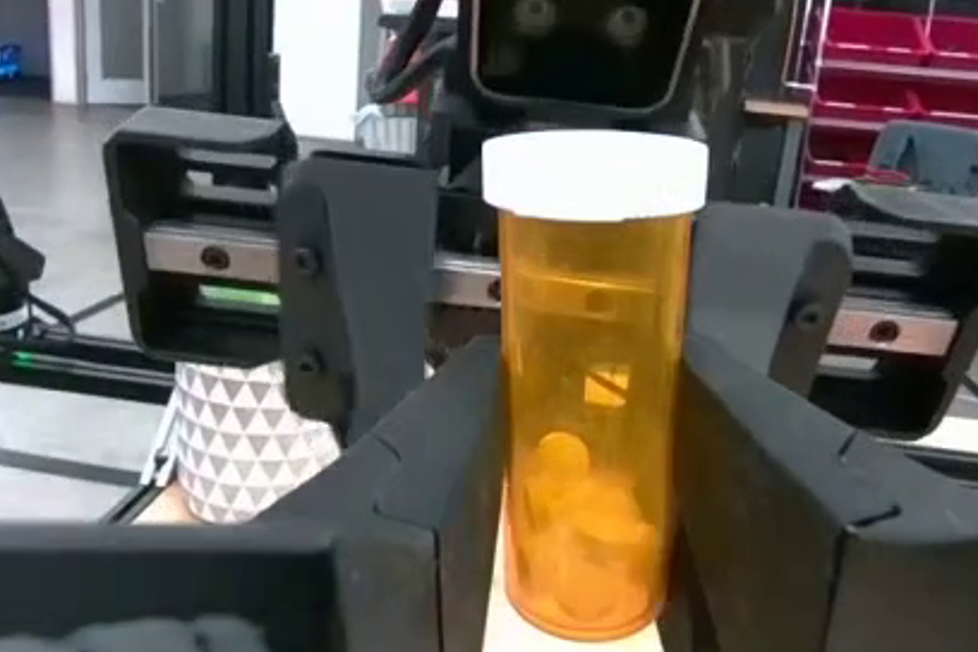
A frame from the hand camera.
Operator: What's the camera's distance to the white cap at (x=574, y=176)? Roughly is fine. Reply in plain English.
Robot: Along the camera's viewing axis, the white cap at (x=574, y=176) is 9 cm out.
